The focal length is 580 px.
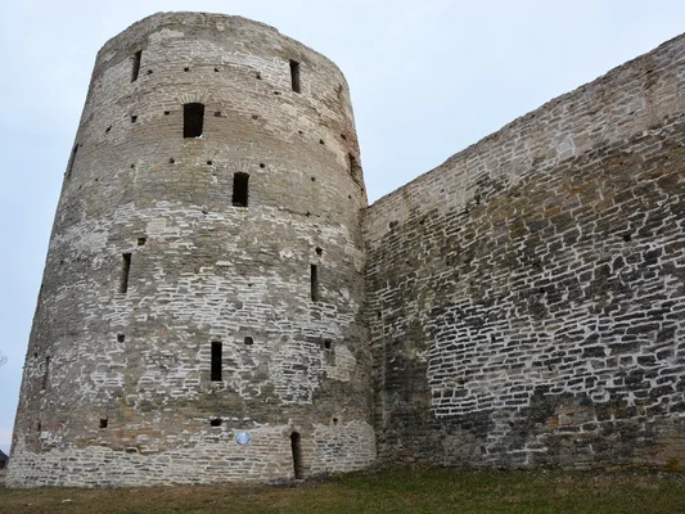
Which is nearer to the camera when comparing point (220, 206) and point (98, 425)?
point (98, 425)

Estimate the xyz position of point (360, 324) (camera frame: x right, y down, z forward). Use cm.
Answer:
(39, 147, 1264)

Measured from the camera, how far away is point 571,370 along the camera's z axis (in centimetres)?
880

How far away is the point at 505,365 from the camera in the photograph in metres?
9.75

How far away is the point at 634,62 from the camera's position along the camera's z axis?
31.0ft

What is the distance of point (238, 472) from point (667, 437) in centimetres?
664

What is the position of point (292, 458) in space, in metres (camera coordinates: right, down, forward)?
(-0.91, 3.65, 10.51)

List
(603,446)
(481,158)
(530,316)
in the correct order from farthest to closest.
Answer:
(481,158) → (530,316) → (603,446)

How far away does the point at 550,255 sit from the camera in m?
9.60

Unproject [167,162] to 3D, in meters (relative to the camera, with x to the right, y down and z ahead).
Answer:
(-3.68, -1.99, 12.24)

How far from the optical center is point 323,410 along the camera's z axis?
36.6 feet

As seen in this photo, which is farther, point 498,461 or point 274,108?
point 274,108

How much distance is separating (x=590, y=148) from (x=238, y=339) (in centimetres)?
707

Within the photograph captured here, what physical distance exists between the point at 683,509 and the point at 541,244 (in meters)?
4.86

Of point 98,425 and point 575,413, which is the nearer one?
point 575,413

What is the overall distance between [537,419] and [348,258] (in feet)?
18.5

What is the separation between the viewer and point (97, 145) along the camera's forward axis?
43.3 ft

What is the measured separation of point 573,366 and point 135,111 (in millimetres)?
10502

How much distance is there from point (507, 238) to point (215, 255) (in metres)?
5.59

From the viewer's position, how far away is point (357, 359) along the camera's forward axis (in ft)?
40.0

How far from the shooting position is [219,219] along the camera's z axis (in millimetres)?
11807

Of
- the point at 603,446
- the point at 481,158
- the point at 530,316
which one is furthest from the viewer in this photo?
the point at 481,158

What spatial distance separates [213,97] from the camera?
512 inches
